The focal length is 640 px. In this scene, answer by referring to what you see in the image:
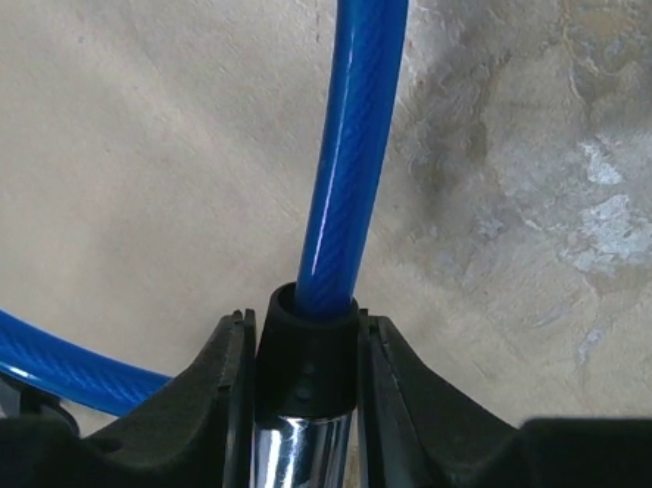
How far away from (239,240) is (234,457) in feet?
0.43

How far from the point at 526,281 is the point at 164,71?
0.11m

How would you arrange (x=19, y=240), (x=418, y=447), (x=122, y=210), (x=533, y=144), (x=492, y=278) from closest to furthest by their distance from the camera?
(x=418, y=447), (x=533, y=144), (x=492, y=278), (x=122, y=210), (x=19, y=240)

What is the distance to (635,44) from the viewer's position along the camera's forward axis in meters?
0.12

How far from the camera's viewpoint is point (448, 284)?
0.18 m

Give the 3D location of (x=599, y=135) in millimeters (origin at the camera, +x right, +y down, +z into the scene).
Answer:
(57, -23, 132)

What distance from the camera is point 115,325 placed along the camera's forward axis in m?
0.31

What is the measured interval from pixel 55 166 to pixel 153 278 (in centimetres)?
5.8

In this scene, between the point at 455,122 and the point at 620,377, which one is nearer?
the point at 455,122

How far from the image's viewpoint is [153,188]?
21.7 centimetres

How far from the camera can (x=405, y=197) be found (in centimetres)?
16.8

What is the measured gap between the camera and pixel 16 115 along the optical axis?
0.23 metres

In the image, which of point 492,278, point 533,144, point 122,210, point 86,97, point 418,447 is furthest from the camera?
point 122,210

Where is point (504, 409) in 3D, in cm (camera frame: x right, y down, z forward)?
(5.8, 5.4, 21.1)

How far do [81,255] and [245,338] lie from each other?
17.5 cm

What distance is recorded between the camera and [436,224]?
169 millimetres

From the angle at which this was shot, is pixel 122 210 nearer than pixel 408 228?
No

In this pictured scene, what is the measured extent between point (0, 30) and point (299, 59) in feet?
0.36

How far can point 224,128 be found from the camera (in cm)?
18.1

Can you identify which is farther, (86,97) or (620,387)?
(86,97)

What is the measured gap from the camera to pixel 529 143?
14.0 centimetres

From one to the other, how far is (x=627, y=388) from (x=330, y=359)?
0.10 metres

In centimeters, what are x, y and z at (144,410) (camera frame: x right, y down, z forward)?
(-2.5, 2.3, 8.8)
